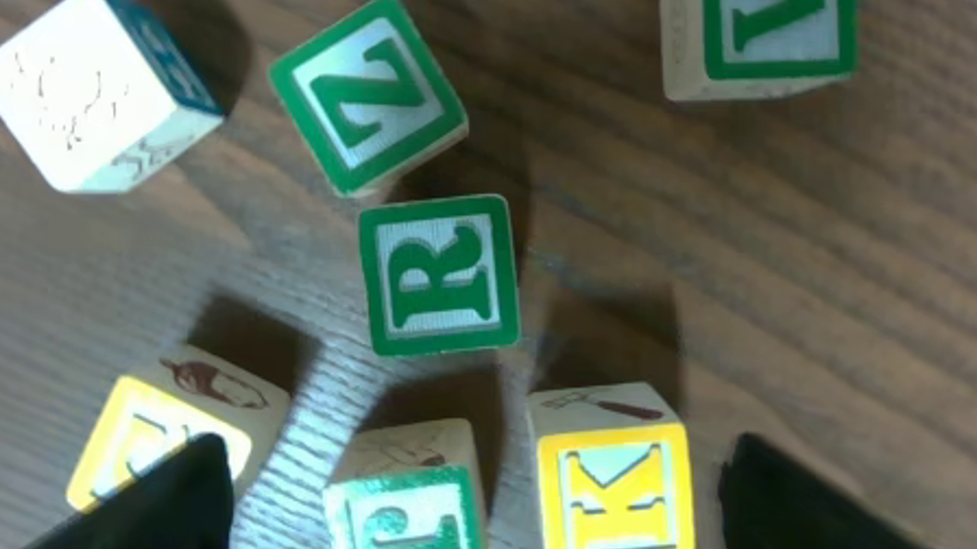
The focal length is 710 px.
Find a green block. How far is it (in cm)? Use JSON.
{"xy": [435, 245], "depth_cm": 13.8}
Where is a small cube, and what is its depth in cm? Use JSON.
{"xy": [605, 430], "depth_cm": 14.0}
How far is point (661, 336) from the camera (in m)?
0.169
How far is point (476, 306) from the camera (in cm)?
13.9
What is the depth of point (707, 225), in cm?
16.8
